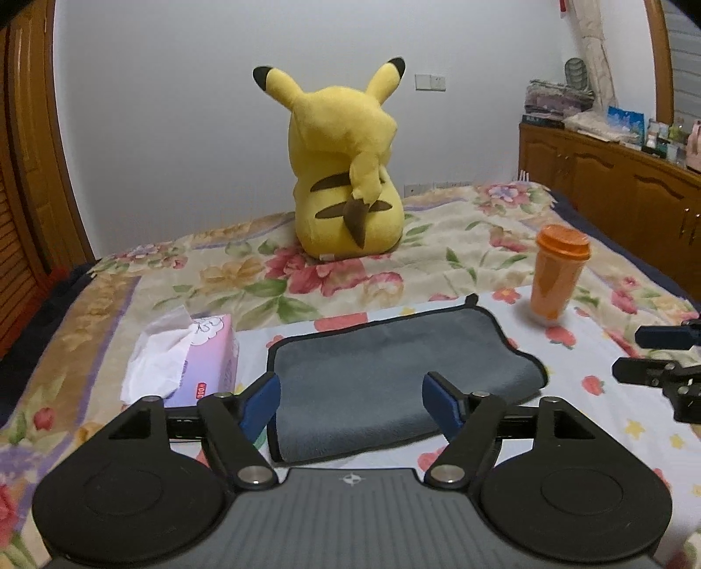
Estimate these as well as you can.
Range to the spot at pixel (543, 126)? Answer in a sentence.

The camera depth at the spot at pixel (543, 126) is 54.5 in.

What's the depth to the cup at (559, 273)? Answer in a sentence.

From where the picture was taken, the cup at (559, 273) is about 14.5 in away.

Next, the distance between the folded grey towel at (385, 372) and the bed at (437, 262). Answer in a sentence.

The segment joining the folded grey towel at (385, 372) and the bed at (437, 262) has a length of 13.2 in.

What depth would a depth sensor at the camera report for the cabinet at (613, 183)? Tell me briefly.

The cabinet at (613, 183) is at a depth of 40.6 in.

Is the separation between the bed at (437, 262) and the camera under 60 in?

yes

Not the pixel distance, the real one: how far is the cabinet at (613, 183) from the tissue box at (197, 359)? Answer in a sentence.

The Euclidean distance from the cabinet at (613, 183) to the tissue box at (197, 359) measures 63.5 in.

